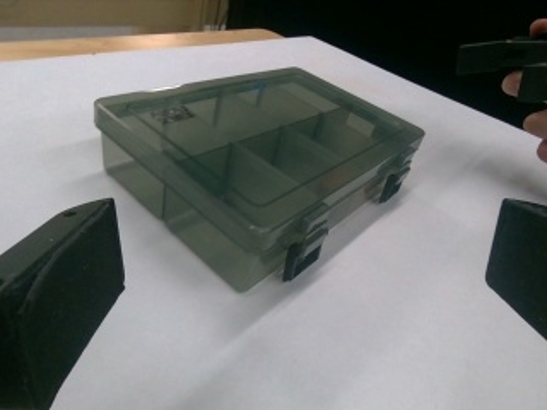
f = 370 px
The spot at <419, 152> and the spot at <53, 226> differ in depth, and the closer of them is the spot at <53, 226>.
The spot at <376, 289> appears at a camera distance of 0.21 m.
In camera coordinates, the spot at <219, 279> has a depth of 0.19 m.
